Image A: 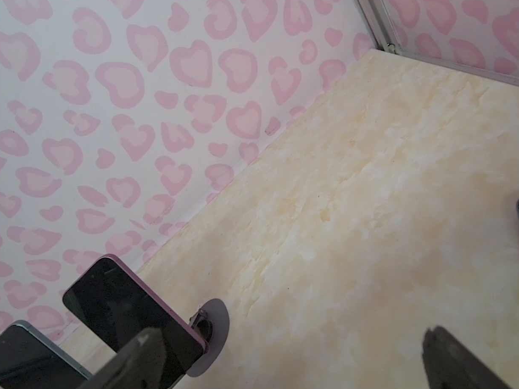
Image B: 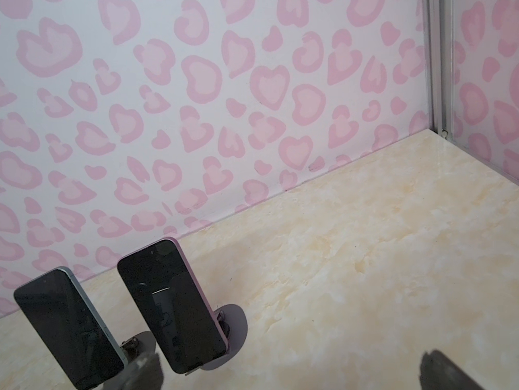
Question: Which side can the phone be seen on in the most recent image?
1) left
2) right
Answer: 1

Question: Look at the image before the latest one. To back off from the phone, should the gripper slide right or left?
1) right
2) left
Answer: 1

